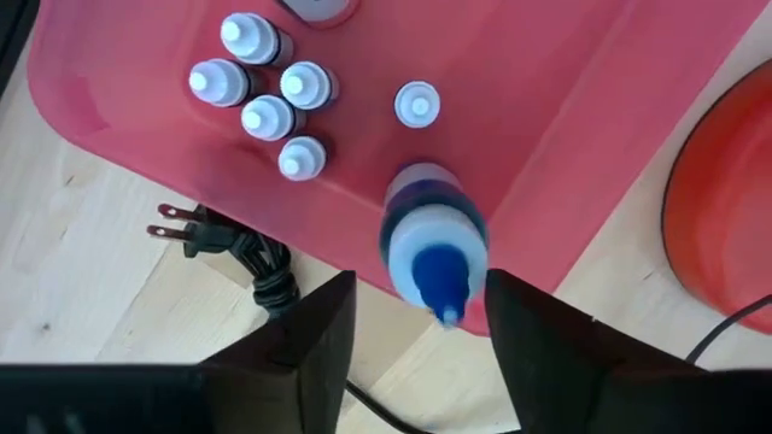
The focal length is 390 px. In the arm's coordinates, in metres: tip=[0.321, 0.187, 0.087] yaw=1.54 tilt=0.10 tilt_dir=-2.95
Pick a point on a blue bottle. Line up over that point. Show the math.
Blue bottle: pixel (432, 241)
Spot straight below the gripper: (425, 288)
Gap right in the picture ~ 0.002 m
Gap up in the picture ~ 0.012 m
Picture right, in the arm's axes = (cos(yaw), sin(yaw)) = (cos(1.54), sin(1.54)) = (0.031, 1.000)
Picture up, in the arm's axes = (-sin(yaw), cos(yaw)) = (-1.000, 0.031)
Move = gap right * picture right + gap up * picture up = 0.002 * (0.031, 1.000) + 0.012 * (-1.000, 0.031) = (-0.012, 0.002) m
Target = tip + move = (0.321, 0.187) + (-0.012, 0.002) = (0.309, 0.189) m
Distance to move = sqrt((-0.012)**2 + 0.002**2) = 0.012 m
Already lined up (within 0.02 m)? 0.012 < 0.02, so yes
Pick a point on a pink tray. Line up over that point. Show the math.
Pink tray: pixel (579, 133)
Spot straight below the gripper: (425, 288)
Gap right in the picture ~ 0.079 m
Gap up in the picture ~ 0.039 m
Picture right, in the arm's axes = (cos(yaw), sin(yaw)) = (cos(1.54), sin(1.54)) = (0.031, 1.000)
Picture up, in the arm's axes = (-sin(yaw), cos(yaw)) = (-1.000, 0.031)
Move = gap right * picture right + gap up * picture up = 0.079 * (0.031, 1.000) + 0.039 * (-1.000, 0.031) = (-0.037, 0.080) m
Target = tip + move = (0.321, 0.187) + (-0.037, 0.080) = (0.284, 0.267) m
Distance to move = sqrt((-0.037)**2 + 0.080**2) = 0.088 m
Already lined up (within 0.02 m)? 0.088 >= 0.02, so no
